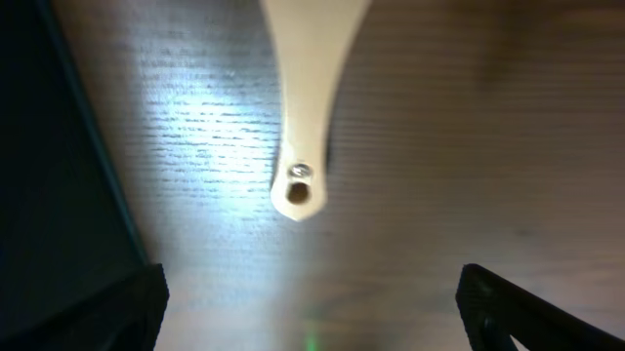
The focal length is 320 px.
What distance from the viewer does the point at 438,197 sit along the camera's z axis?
0.173m

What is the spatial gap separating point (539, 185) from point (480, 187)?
3.4cm

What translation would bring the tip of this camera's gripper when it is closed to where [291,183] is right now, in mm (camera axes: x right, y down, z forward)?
(-8, -31, 46)

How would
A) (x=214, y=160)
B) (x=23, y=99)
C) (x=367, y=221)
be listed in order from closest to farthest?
(x=23, y=99)
(x=214, y=160)
(x=367, y=221)

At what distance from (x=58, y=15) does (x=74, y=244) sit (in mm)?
84

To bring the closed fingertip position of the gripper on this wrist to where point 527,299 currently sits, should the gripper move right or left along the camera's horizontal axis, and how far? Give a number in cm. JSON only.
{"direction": "right", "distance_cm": 4.8}

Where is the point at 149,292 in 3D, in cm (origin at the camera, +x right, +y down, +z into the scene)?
(-4.4, 3.3, 8.7)

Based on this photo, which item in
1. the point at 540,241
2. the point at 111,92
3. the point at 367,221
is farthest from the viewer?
the point at 540,241

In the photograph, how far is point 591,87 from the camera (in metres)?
0.138

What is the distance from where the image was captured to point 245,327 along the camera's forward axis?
9.71 inches

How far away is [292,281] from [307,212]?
83 millimetres

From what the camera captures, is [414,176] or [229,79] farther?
[414,176]

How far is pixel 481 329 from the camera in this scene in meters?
0.083

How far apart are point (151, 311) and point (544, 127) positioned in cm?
17.8

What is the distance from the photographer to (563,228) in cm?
19.9

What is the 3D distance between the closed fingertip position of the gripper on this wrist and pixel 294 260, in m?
0.106

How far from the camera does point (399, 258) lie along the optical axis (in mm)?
205

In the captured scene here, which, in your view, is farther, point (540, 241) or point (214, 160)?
point (540, 241)

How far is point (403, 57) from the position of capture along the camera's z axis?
0.124 meters

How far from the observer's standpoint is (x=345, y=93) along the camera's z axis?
131 mm

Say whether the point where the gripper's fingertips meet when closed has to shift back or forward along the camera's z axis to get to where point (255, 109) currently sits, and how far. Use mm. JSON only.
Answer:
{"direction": "forward", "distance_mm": 38}

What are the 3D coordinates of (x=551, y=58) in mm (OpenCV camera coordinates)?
(99, -48, 128)

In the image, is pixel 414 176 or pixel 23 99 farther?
pixel 414 176

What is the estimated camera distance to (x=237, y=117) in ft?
0.440

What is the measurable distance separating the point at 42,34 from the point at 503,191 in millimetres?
214

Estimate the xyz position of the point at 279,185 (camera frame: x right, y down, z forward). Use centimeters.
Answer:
(-1.3, 0.5, 13.9)

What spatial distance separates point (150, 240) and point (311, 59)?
0.453ft
